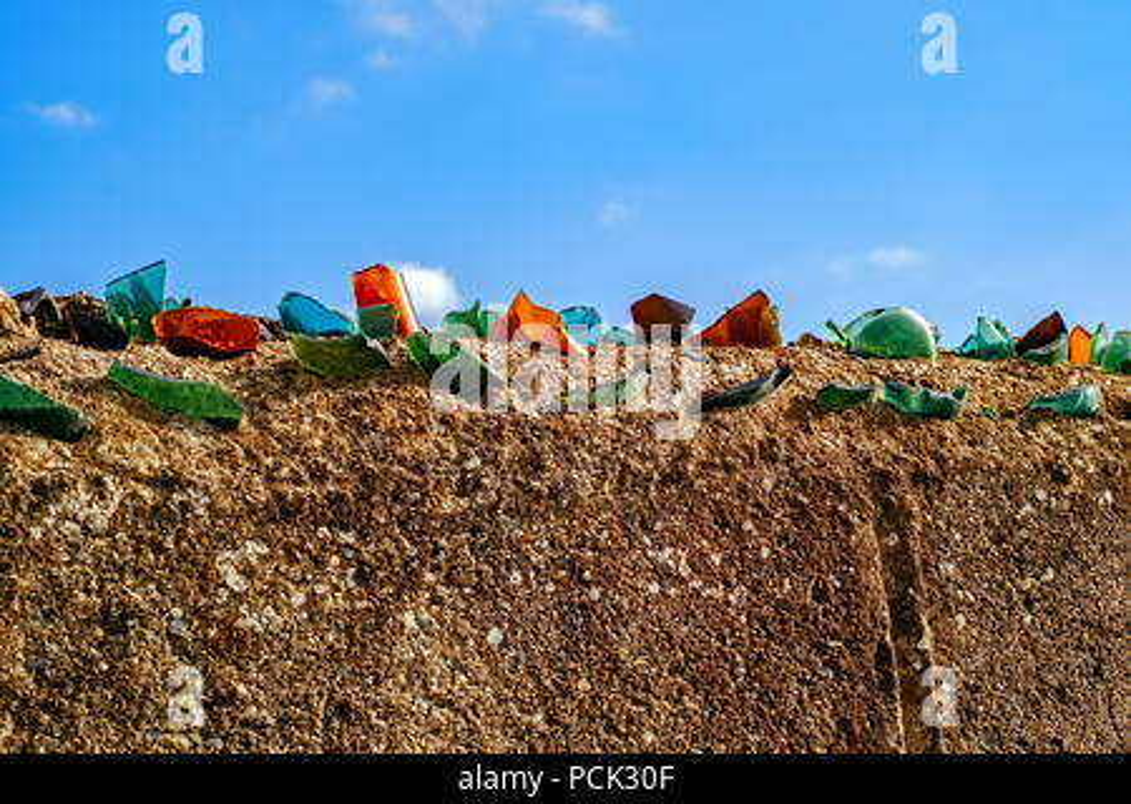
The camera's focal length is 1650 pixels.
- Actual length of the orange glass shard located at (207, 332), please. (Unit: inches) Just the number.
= 2.3
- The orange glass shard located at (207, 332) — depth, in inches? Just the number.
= 36.1
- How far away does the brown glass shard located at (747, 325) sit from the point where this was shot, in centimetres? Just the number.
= 103.9
